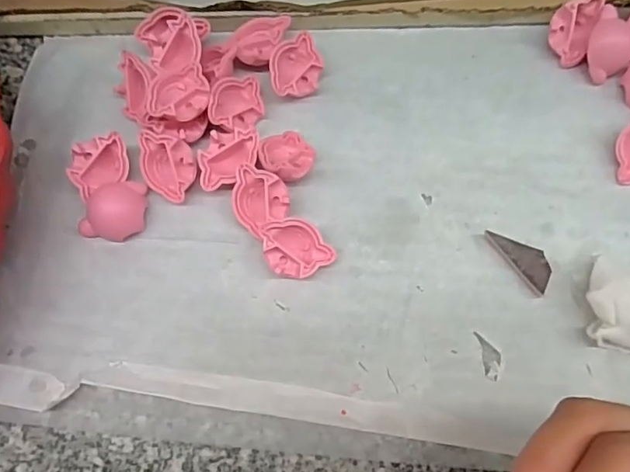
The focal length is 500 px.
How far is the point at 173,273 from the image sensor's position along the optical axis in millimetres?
248

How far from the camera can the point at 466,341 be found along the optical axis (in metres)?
0.231

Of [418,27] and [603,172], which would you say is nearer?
[603,172]

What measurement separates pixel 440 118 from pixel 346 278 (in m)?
0.102

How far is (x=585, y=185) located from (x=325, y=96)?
5.71 inches

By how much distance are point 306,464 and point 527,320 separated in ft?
0.404

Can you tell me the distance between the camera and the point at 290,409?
0.736 feet

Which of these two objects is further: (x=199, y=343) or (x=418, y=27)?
(x=418, y=27)

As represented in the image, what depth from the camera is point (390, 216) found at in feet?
0.830

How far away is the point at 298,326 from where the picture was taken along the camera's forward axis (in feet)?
0.779

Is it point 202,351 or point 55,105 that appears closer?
point 202,351

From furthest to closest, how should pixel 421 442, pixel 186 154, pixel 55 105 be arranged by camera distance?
pixel 55 105 → pixel 186 154 → pixel 421 442

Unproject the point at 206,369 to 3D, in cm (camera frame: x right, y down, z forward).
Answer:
(-5.0, 6.2, 23.0)

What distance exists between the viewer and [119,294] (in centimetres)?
24.5

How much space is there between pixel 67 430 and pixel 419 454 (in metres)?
0.162

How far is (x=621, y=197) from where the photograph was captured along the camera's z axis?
253 mm

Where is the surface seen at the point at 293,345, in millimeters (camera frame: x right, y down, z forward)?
(-10, 52, 234)

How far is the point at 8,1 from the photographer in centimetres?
28.2

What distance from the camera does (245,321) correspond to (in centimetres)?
23.8

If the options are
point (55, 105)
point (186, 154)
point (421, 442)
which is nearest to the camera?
point (421, 442)

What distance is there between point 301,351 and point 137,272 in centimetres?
9.1

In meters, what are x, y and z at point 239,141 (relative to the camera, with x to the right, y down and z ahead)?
(-0.038, -0.048, 0.256)

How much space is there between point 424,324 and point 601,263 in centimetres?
8.8
